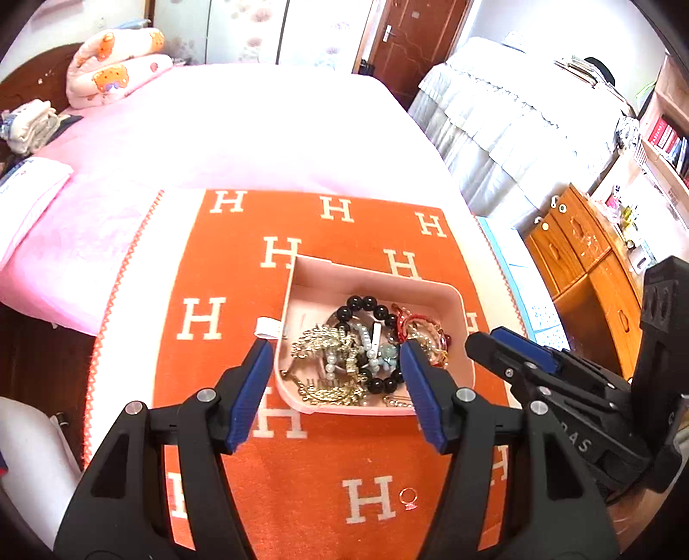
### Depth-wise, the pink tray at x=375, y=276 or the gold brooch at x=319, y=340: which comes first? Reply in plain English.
The gold brooch sits closer.

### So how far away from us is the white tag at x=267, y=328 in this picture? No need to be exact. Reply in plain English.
9 inches or so.

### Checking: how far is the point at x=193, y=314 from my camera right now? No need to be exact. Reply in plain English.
It's roughly 10 inches from the lens.

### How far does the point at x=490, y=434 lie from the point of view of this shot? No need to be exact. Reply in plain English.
It's about 2 inches away.

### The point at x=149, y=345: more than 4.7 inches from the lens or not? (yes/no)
Yes

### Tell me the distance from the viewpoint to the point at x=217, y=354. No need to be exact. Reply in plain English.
Approximately 10 inches.

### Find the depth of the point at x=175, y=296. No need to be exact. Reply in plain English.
It's 11 inches away.

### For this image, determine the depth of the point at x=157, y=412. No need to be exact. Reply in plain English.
3 inches, roughly.

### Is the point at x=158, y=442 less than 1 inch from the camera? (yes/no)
No

